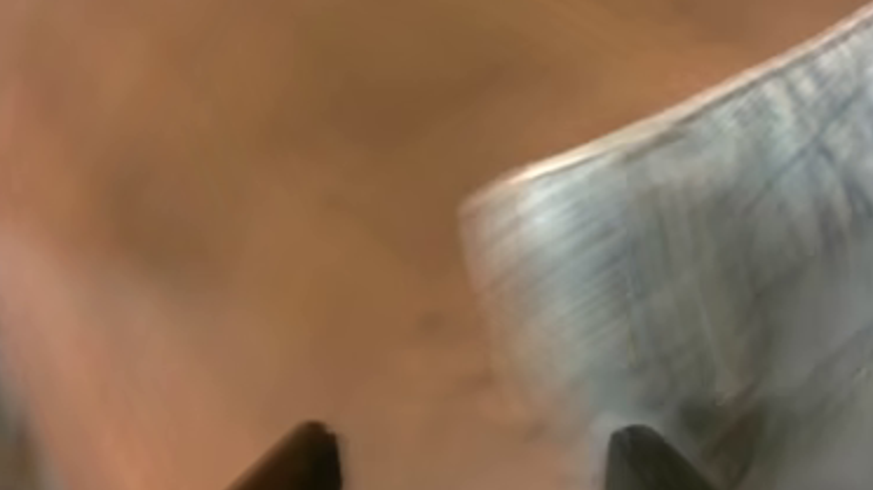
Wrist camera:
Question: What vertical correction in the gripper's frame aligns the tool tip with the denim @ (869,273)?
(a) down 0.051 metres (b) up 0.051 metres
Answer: a

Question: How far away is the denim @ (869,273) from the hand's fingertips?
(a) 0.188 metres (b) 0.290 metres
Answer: a

